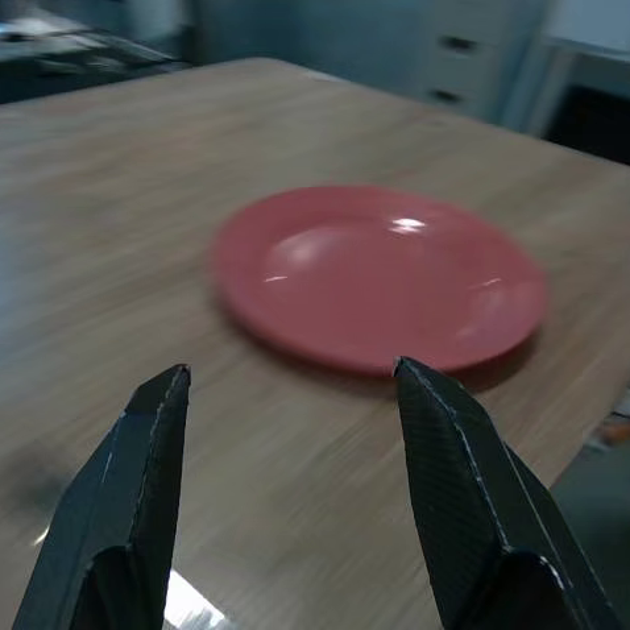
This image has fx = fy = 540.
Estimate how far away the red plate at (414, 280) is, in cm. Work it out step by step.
Real size ~ 20.1 cm
Opposite edges: (216, 280), (543, 280)
Size in the image = 543 - 216 = 327 px
Distance = focal length * real size / size in the image = 540 * 20.1 / 327 = 33.2 cm
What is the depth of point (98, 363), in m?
0.273
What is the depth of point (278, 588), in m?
0.192
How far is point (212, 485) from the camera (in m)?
0.225
